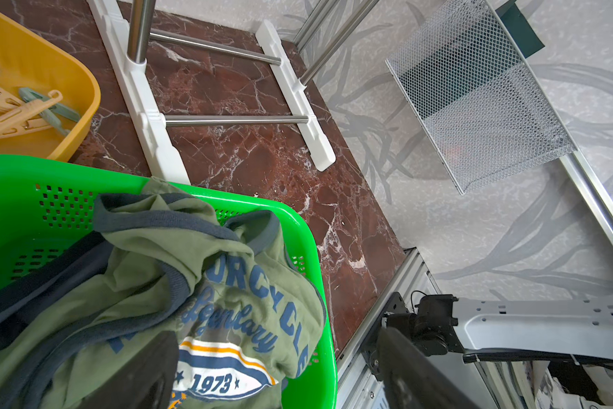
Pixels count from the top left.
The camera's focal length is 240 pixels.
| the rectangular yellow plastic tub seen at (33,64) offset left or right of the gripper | left by 288 millimeters |
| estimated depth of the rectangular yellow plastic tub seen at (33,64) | 277 millimeters |
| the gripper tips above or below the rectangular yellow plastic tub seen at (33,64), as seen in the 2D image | below |
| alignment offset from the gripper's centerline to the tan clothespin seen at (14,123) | left by 285 millimeters, up by 51 millimeters |
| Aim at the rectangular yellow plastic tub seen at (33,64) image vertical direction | up |
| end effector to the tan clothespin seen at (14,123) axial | 204 millimeters |
